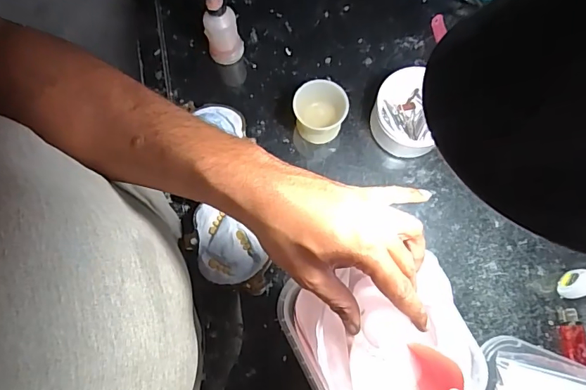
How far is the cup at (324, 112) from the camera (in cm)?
54.3
